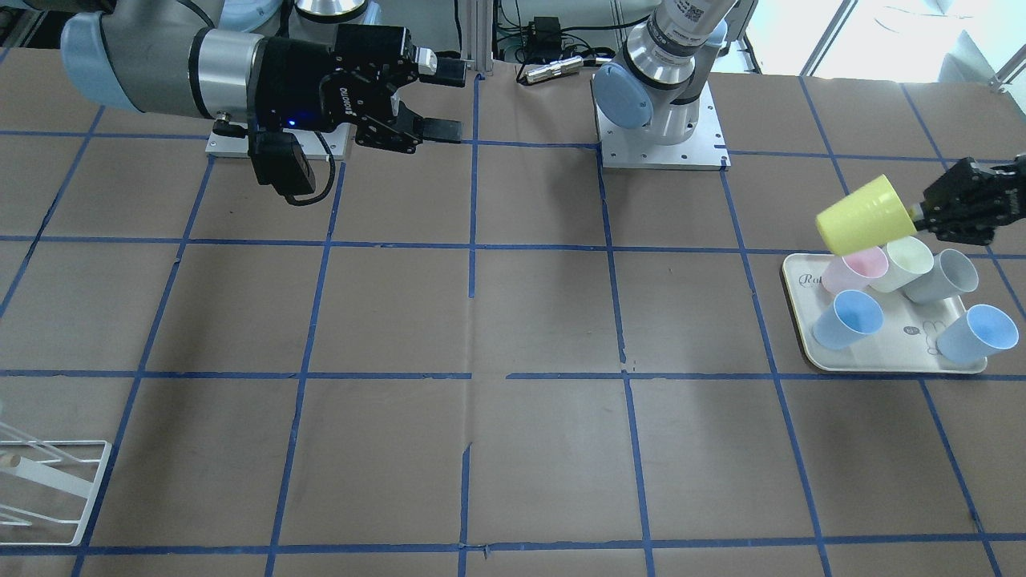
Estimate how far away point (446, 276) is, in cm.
94.1
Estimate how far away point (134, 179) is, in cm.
100.2
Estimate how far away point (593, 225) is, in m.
1.00
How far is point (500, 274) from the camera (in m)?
0.95
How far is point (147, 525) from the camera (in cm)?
72.3
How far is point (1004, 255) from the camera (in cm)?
100.8
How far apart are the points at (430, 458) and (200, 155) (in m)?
0.72
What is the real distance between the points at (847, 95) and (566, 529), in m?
1.09
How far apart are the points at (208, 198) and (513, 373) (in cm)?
63.1
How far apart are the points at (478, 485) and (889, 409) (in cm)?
63.9
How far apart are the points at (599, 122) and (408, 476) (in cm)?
75.3
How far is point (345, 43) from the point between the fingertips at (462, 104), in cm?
11.4
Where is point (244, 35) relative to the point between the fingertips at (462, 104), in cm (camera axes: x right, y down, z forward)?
-17.7, -4.3, -4.4
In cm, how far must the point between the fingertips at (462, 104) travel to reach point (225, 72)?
19.5
